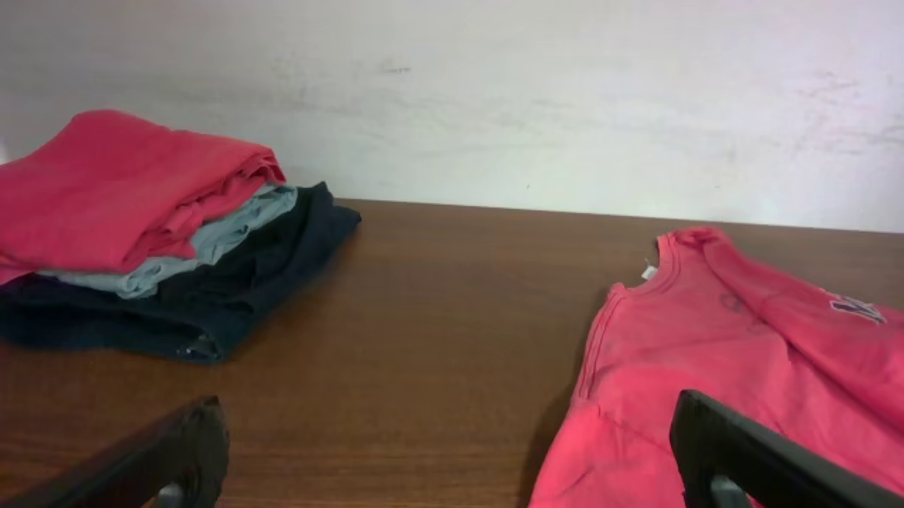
The approach-axis offset between the TCP and the wrinkled cloth at (x=189, y=325) is 20.8cm.
The approach-axis offset between the TCP and the grey garment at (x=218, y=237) is 29.3cm.
Seen from the wrist camera, the wrinkled cloth at (x=189, y=325) is offset from the fingertips by 19.5cm left.
